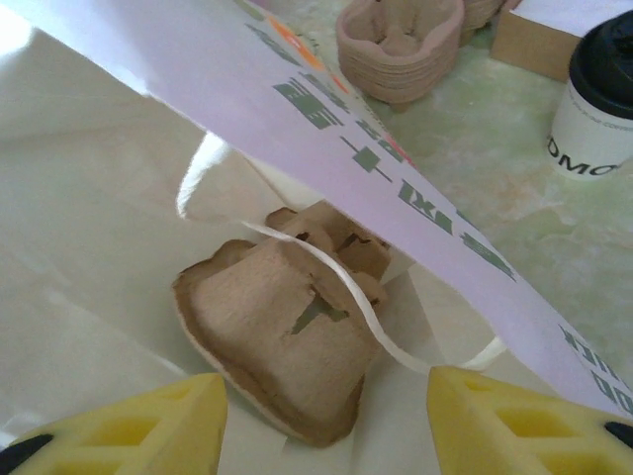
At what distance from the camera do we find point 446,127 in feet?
1.318

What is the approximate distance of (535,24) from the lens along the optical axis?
0.360m

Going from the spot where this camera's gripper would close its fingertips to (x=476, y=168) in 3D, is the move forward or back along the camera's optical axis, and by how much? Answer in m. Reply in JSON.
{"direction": "forward", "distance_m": 0.284}

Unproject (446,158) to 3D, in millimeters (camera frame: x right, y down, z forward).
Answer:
(129, -80, 388)

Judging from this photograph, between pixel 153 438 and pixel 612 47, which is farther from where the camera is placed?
pixel 612 47

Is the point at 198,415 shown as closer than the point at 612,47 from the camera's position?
Yes

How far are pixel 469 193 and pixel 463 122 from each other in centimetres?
8.5

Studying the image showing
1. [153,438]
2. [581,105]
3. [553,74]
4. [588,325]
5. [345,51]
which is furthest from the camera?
[553,74]

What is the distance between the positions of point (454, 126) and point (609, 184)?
0.151m

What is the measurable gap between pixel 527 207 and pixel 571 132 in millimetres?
74

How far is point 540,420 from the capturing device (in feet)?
0.231

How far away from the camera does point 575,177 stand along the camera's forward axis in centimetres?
34.8

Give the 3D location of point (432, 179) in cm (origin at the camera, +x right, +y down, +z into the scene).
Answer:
(11.3, -5.8, 38.2)

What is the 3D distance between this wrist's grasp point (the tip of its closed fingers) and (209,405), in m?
0.028

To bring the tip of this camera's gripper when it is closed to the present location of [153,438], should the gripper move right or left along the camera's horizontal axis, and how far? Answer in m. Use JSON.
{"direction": "left", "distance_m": 0.029}

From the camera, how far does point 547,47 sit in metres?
0.371

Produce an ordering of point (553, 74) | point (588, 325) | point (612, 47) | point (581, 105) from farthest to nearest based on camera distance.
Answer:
point (553, 74)
point (588, 325)
point (581, 105)
point (612, 47)

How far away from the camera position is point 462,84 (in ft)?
1.373

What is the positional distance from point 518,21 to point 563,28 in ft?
0.186

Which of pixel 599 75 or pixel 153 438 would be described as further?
pixel 599 75

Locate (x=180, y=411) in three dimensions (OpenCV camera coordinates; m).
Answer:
(-0.026, 0.032, 0.071)

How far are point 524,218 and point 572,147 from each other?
0.227 ft

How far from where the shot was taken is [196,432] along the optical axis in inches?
2.94

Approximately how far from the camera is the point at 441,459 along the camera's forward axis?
0.278 feet

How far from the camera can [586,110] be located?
10.86 inches

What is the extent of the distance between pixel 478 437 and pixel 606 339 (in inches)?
12.24

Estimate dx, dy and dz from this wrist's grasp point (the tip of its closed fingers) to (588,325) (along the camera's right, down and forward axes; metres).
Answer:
(0.215, 0.033, 0.213)
